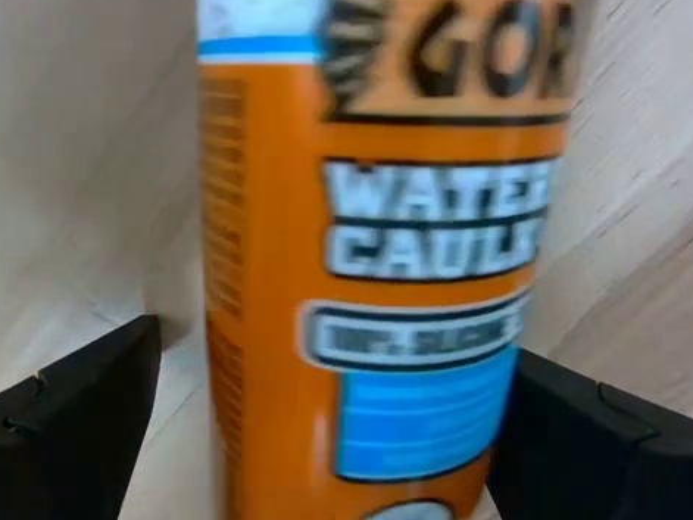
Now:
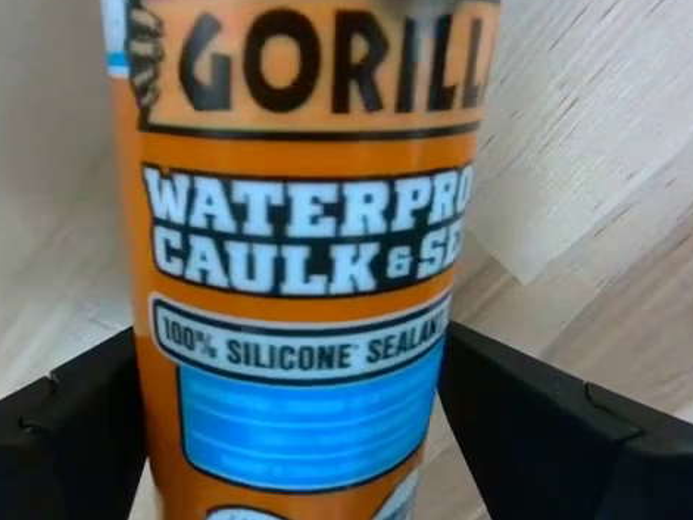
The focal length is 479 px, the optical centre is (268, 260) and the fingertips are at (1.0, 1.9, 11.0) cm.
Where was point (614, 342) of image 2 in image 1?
[620, 343]
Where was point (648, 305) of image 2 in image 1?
[654, 307]
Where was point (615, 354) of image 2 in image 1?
[622, 355]
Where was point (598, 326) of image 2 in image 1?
[604, 326]
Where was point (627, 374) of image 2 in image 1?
[635, 377]
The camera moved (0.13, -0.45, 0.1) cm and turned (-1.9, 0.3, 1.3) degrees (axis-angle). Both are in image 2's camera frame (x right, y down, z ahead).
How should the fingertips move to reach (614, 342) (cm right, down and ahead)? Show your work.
In image 1: (620, 343)
Lens distortion: small
With the camera's turn undone = (620, 343) rotated by (1.9, -0.3, -1.3) degrees = (616, 319)
Parallax in y = 319 − 342 = -23 px
Pixels from centre = 319 − 260 = 59 px
Depth = (focal length × move down − pixels from centre × move ahead) / parallax = (479 × (-0.45) − 59 × 0.1) / (-23) = (-215.55 − 5.9) / (-23) = -221.45 / (-23) = 9.6 cm
Right of the camera = (x − centre x) × depth / focal length = (614 − 268) × 9.6 / 479 = 6.9 cm
Down from the camera = (y − centre y) × depth / focal length = (342 − 260) × 9.6 / 479 = 1.6 cm
Offset = (right, down, depth) − fingertips = (6.9, 1.6, 9.6) − (1.0, 1.9, 11.0) = (5.9, -0.3, -1.4) cm
Would the fingertips close on that exact spot? no
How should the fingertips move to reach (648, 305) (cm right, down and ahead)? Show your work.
In image 1: (654, 307)
Lens distortion: small
With the camera's turn undone = (654, 307) rotated by (1.9, -0.3, -1.3) degrees = (650, 282)
Parallax in y = 282 − 305 = -23 px
Pixels from centre = 282 − 260 = 22 px
Depth = (focal length × move down − pixels from centre × move ahead) / parallax = (479 × (-0.45) − 22 × 0.1) / (-23) = (-215.55 − 2.2) / (-23) = -217.75 / (-23) = 9.5 cm
Right of the camera = (x − centre x) × depth / focal length = (648 − 268) × 9.5 / 479 = 7.5 cm
Down from the camera = (y − centre y) × depth / focal length = (305 − 260) × 9.5 / 479 = 0.9 cm
Offset = (right, down, depth) − fingertips = (7.5, 0.9, 9.5) − (1.0, 1.9, 11.0) = (6.5, -1.0, -1.5) cm
Would the fingertips close on that exact spot? no
